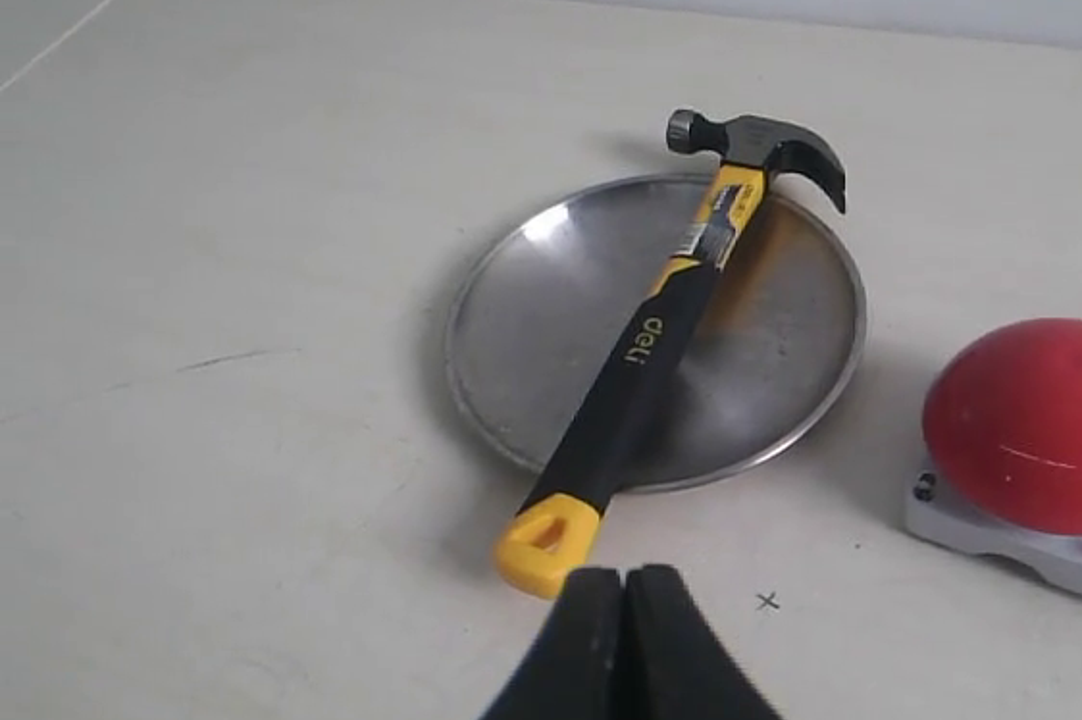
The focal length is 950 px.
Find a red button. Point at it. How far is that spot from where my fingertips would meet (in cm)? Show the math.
Where the fingertips would meet: at (624, 640), depth ≈ 12.0 cm
Red button: at (1059, 424), depth ≈ 32.6 cm
Forward = object depth − fingertip depth = 32.6 − 12.0 = 20.6 cm
Right of the fingertips ≈ 15.1 cm
Down from the fingertips ≈ -1.6 cm
Straight-line distance = √(forward² + right² + down²) = √(20.6² + 15.1² + (-1.6)²) = 25.6 cm
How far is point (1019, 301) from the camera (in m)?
0.44
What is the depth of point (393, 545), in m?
0.42
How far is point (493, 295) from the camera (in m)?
0.48
